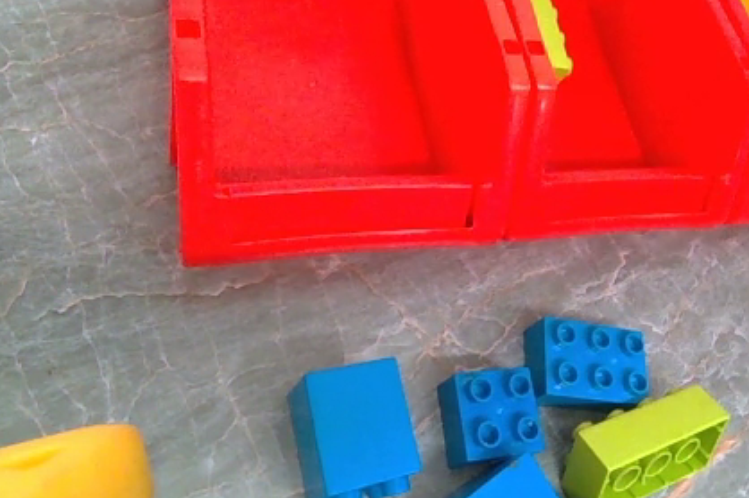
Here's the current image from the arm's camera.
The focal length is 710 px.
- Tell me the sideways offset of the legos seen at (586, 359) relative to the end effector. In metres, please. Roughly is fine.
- 0.04 m right.
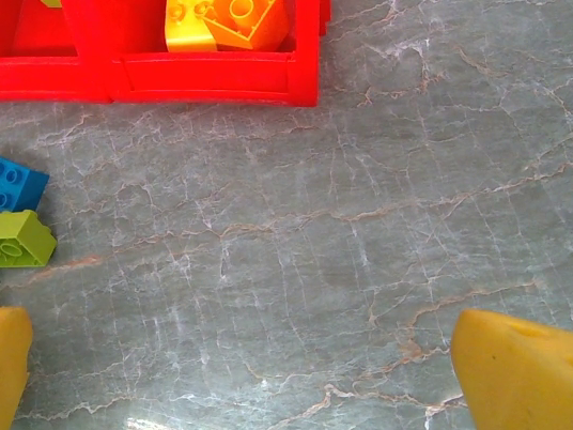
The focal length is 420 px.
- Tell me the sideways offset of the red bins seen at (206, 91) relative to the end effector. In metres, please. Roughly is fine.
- 0.02 m left.
